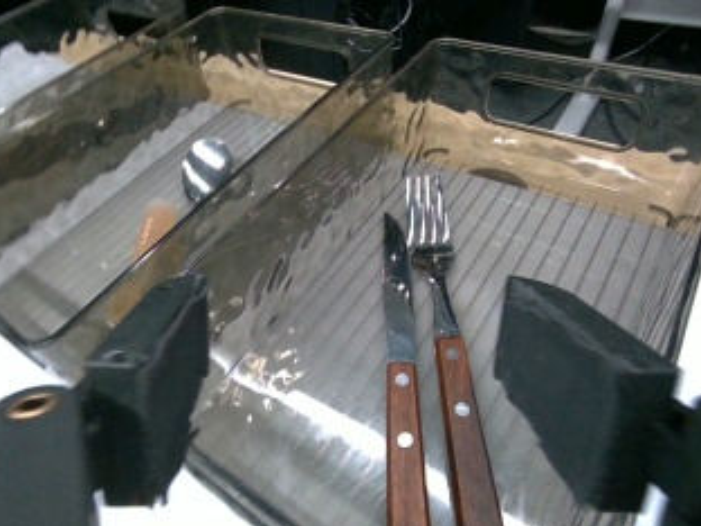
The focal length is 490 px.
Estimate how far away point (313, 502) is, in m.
0.193
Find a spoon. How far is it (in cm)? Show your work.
Location: (207, 162)
Edges: (185, 185), (225, 145)
Apparent span = sqrt((225 - 185)^2 + (185 - 145)^2) = 57 px
Real span ≈ 3.7 cm
Depth = focal length * real span / apparent span = 490 * 3.7 / 57 = 31.8 cm
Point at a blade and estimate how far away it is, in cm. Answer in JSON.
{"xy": [396, 270], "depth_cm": 25.7}
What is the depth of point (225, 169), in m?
0.321
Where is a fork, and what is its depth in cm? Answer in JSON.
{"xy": [430, 228], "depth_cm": 27.9}
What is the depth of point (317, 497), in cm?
19.3
